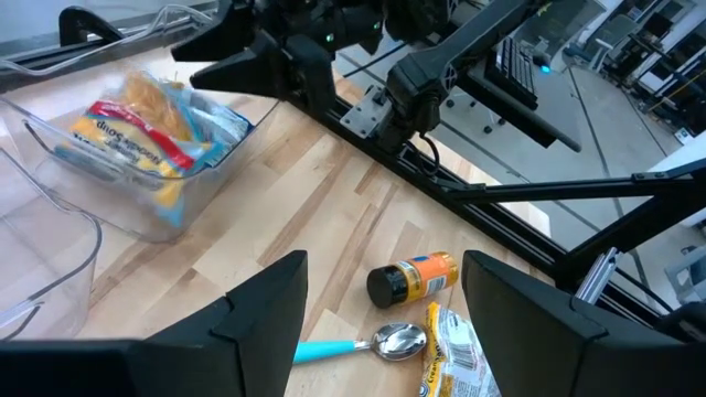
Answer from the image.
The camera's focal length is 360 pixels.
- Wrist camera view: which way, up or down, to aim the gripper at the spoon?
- down
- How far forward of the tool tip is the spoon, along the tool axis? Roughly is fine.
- 20 centimetres
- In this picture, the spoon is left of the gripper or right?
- right
